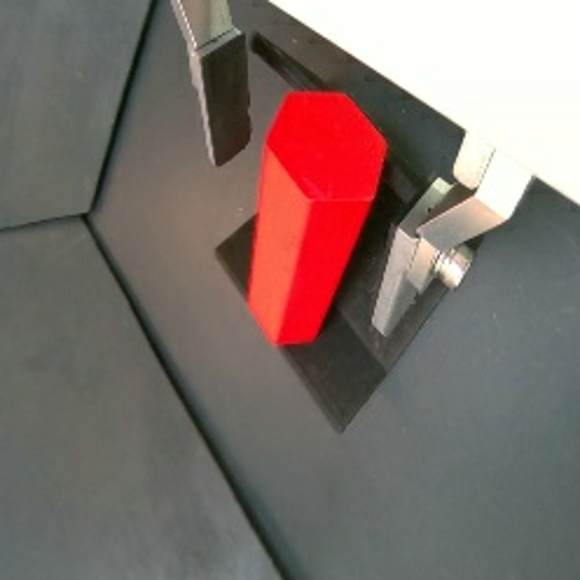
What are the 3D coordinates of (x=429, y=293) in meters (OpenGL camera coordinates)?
(0.077, -0.001, -0.204)

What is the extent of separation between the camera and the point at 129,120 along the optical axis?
334mm

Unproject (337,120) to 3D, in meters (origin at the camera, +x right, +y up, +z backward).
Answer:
(0.020, 0.053, -0.151)

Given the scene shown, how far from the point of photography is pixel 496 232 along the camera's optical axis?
0.625 feet

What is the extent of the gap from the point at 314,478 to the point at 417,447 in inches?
3.07

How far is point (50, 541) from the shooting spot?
27.8cm

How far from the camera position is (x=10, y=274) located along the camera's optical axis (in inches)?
14.07

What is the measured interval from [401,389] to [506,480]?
6.4 cm

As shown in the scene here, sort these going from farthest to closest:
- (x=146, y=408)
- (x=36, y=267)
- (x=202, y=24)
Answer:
(x=36, y=267) → (x=146, y=408) → (x=202, y=24)

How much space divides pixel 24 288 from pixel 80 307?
62mm

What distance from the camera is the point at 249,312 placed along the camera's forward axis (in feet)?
0.92

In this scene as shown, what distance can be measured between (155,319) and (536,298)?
0.29m

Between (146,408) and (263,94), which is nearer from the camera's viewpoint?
(263,94)

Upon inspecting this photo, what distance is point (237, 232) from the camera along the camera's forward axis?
0.25 m

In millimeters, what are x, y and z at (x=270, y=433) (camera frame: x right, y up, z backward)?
(-15, -83, -280)

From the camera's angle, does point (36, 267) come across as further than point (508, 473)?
Yes

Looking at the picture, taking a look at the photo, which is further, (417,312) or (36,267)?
(36,267)

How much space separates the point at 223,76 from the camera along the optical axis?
0.14 meters

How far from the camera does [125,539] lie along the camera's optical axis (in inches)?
10.99

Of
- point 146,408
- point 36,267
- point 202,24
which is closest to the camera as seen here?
point 202,24

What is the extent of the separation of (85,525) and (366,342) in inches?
9.61

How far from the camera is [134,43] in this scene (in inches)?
12.13

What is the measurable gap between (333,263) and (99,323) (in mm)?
268
